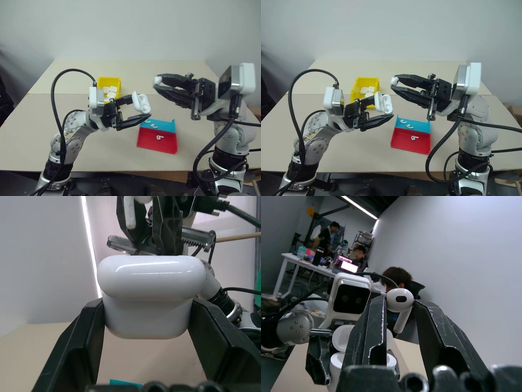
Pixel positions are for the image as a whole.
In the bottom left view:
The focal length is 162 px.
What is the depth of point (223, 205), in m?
0.140
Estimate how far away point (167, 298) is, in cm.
7.4
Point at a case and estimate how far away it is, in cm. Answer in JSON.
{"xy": [151, 296], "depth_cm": 7.4}
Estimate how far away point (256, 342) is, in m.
0.292
